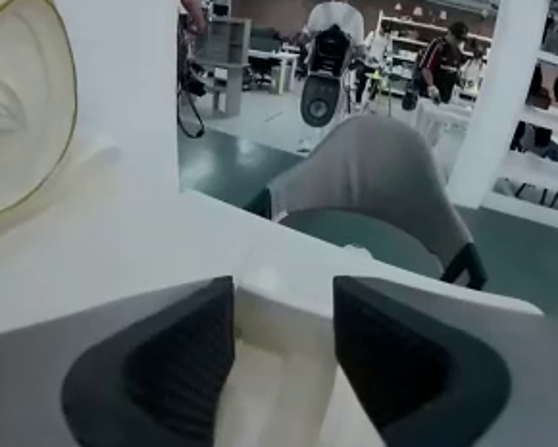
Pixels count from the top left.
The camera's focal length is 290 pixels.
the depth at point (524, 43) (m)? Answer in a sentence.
The camera is separated from point (524, 43) by 1.239 m.
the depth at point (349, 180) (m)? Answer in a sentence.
The camera is separated from point (349, 180) by 0.776 m.
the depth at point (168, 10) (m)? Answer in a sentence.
The camera is separated from point (168, 10) by 0.228 m.
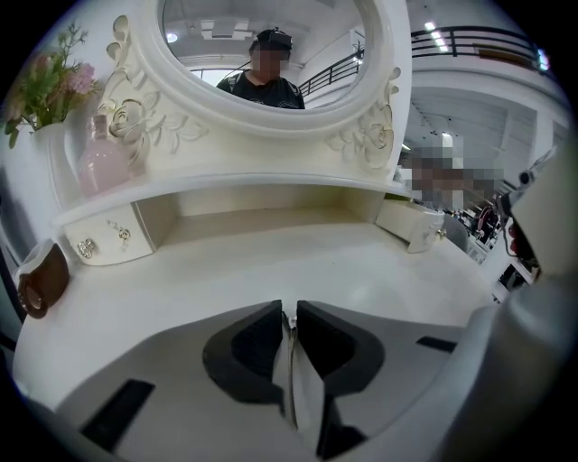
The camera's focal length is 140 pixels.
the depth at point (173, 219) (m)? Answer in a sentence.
The camera is separated from point (173, 219) by 0.207 m.
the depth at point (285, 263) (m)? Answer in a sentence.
The camera is separated from point (285, 263) by 0.161 m.
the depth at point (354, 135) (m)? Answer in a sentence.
The camera is separated from point (354, 135) by 0.254 m.
